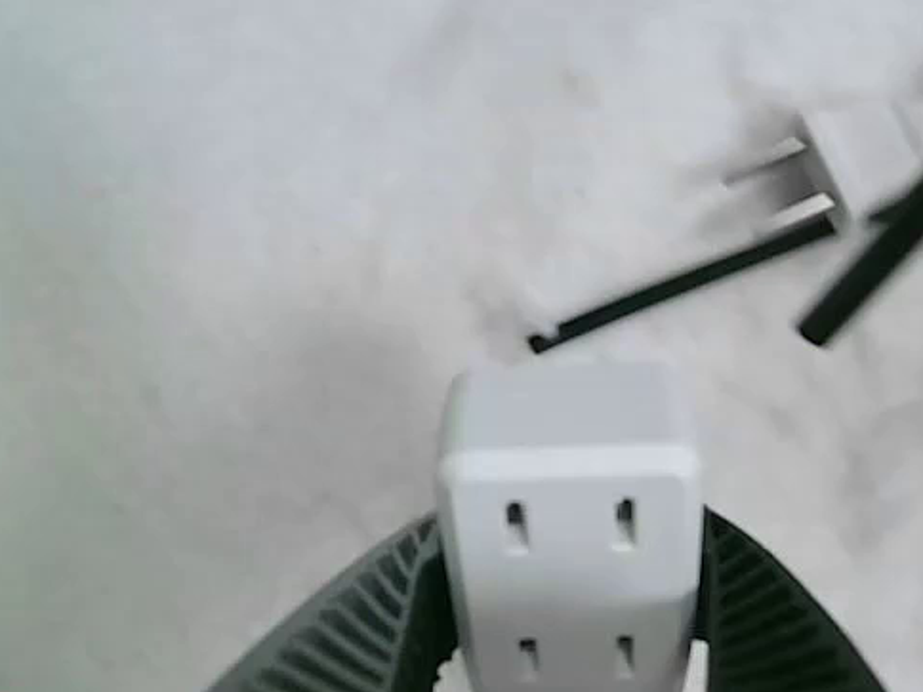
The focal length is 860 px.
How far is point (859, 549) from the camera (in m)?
0.177
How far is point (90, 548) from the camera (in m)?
0.206
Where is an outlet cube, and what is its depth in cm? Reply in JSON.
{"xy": [569, 498], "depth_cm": 10.0}
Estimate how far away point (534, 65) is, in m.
0.171
